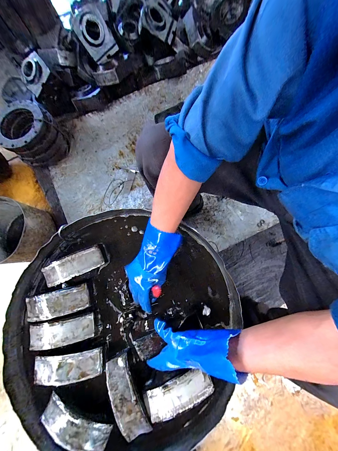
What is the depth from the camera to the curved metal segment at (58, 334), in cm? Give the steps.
Opposite edges: (30, 339), (94, 326)
Actual size across the line of sight ~ 16.4 cm
Size in the image = sqrt((94 - 30)**2 + (339 - 326)**2) = 65 px
Focal length ~ 170 px
Distance = focal length * actual size / size in the image = 170 * 16.4 / 65 = 42.9 cm
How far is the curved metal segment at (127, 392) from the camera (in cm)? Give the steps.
Opposite edges: (111, 359), (138, 436)
Actual size across the line of sight ~ 18.6 cm
Size in the image = sqrt((138 - 111)**2 + (436 - 359)**2) = 82 px
Distance = focal length * actual size / size in the image = 170 * 18.6 / 82 = 38.6 cm
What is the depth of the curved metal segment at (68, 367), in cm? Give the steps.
Opposite edges: (34, 373), (102, 363)
Actual size across the line of sight ~ 16.5 cm
Size in the image = sqrt((102 - 34)**2 + (373 - 363)**2) = 69 px
Distance = focal length * actual size / size in the image = 170 * 16.5 / 69 = 40.7 cm
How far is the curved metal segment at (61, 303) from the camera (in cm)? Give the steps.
Opposite edges: (27, 312), (89, 296)
Actual size across the line of sight ~ 16.4 cm
Size in the image = sqrt((89 - 27)**2 + (312 - 296)**2) = 64 px
Distance = focal length * actual size / size in the image = 170 * 16.4 / 64 = 43.6 cm
